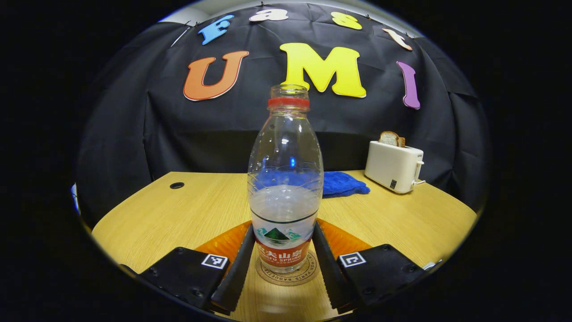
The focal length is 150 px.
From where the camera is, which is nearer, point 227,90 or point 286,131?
point 286,131

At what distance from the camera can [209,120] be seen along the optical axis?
451mm

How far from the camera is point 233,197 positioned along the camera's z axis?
0.342 meters

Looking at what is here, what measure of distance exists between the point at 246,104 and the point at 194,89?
0.265 m

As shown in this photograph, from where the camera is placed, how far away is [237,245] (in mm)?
92

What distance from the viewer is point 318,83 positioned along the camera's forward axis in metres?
0.431

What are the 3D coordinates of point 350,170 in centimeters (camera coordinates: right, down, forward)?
(27.0, 2.7, 55.2)

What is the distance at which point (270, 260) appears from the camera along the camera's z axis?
4.47 inches

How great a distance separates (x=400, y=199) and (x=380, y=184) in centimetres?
10.6

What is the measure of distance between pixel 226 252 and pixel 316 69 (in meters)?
0.606

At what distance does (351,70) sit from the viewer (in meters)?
0.424

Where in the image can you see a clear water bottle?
(285, 178)

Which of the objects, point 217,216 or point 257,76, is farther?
point 257,76

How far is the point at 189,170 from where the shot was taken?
52.5cm

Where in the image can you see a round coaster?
[308, 275]

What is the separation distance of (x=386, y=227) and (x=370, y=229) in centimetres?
4.0

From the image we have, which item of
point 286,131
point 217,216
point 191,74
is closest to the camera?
point 286,131

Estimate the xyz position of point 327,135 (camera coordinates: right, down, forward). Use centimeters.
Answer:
(14.8, -11.5, 48.0)

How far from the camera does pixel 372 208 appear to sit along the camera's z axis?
0.281 meters
